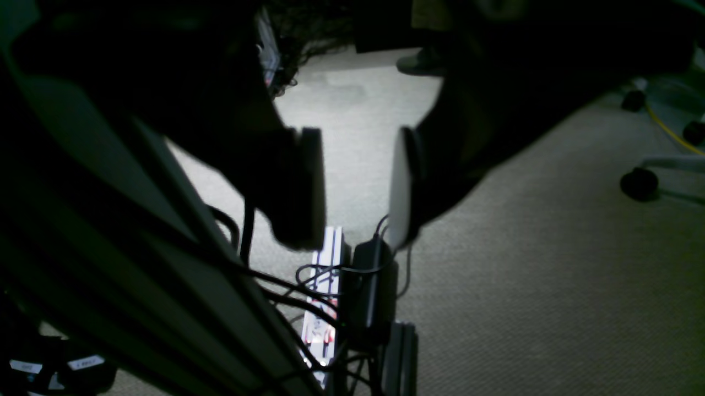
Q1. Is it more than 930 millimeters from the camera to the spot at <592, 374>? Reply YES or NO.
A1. NO.

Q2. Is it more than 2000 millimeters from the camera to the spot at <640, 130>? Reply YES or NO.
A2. NO.

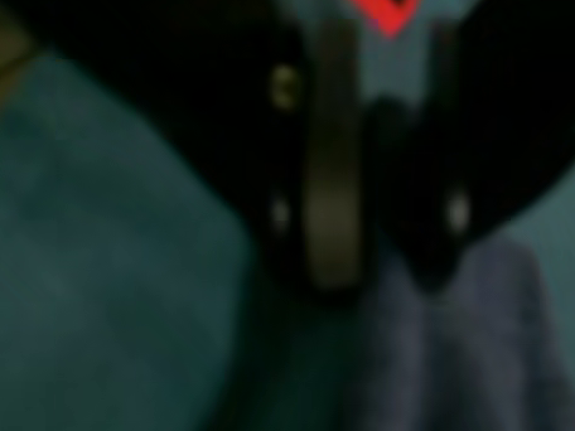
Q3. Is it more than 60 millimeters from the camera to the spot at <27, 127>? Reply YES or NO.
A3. YES.

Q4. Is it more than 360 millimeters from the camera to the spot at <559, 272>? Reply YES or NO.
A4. NO.

